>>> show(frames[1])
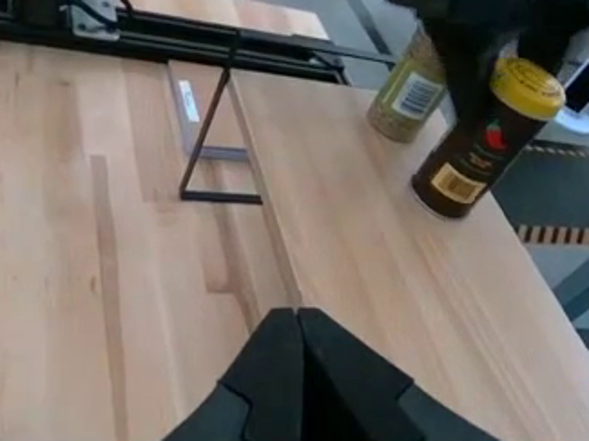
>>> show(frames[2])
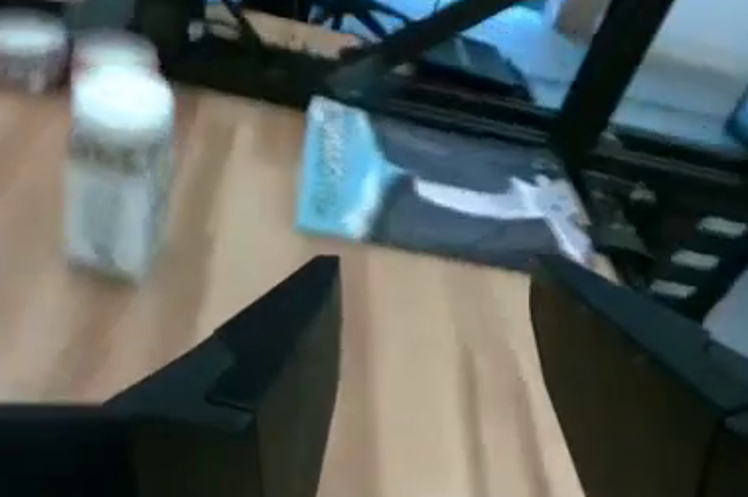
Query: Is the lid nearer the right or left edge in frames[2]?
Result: left
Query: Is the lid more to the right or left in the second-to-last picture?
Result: right
